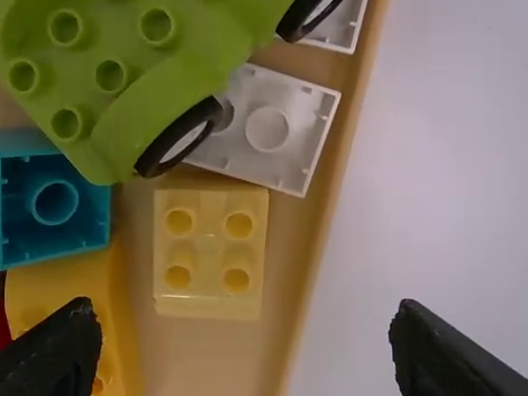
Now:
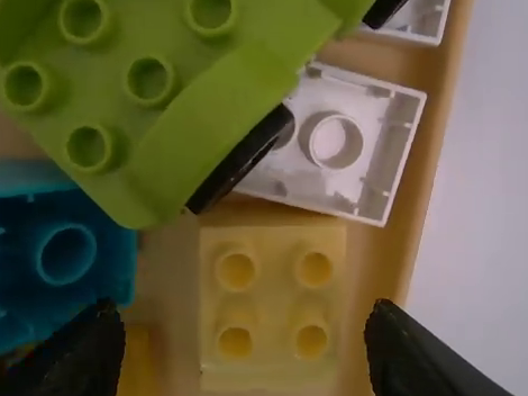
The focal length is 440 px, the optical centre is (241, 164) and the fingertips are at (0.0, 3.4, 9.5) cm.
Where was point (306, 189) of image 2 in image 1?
[243, 164]
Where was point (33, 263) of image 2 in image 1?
[29, 207]
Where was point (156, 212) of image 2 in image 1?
[114, 173]
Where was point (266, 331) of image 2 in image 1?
[202, 271]
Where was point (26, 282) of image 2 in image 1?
[25, 220]
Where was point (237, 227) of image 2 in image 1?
[181, 190]
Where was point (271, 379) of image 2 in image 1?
[206, 308]
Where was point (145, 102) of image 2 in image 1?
[106, 93]
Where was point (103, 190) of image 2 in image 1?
[77, 155]
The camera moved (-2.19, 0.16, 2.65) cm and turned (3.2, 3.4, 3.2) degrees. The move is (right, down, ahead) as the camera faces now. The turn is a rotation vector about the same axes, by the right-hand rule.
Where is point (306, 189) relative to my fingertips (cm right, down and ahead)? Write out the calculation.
Match in image 1: (243, 164)
Lens distortion: small
Without the rotation = (243, 164) rotated by (-3.2, -3.4, -3.2) degrees = (218, 189)
Parallax in x = 218 - 306 = -88 px
Pixels from centre = 218 - 241 = -23 px
Depth = (focal length * move right - pixels from centre * move ahead) / parallax = (440 * (-2.19) - (-23) * 2.65) / (-88) = (-963.6 - (-60.95)) / (-88) = -902.65 / (-88) = 10.3 cm
Right of the camera = (x - centre x) * depth / focal length = (306 - 241) * 10.3 / 440 = 1.5 cm
Down from the camera = (y - centre y) * depth / focal length = (189 - 164) * 10.3 / 440 = 0.6 cm
Offset = (right, down, depth) - fingertips = (1.5, 0.6, 10.3) - (0.0, 3.4, 9.5) = (1.5, -2.8, 0.8) cm
Between the fingers? no
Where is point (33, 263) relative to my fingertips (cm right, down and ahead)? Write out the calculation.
Match in image 1: (29, 207)
Lens distortion: small
Without the rotation = (29, 207) rotated by (-3.2, -3.4, -3.2) degrees = (-2, 247)
Parallax in x = -2 - 33 = -35 px
Pixels from centre = -2 - 241 = -243 px
Depth = (focal length * move right - pixels from centre * move ahead) / parallax = (440 * (-2.19) - (-243) * 2.65) / (-35) = (-963.6 - (-643.95)) / (-35) = -319.65 / (-35) = 9.1 cm
Right of the camera = (x - centre x) * depth / focal length = (33 - 241) * 9.1 / 440 = -4.3 cm
Down from the camera = (y - centre y) * depth / focal length = (263 - 164) * 9.1 / 440 = 2.0 cm
Offset = (right, down, depth) - fingertips = (-4.3, 2.0, 9.1) - (0.0, 3.4, 9.5) = (-4.3, -1.4, -0.4) cm
Between the fingers? maybe
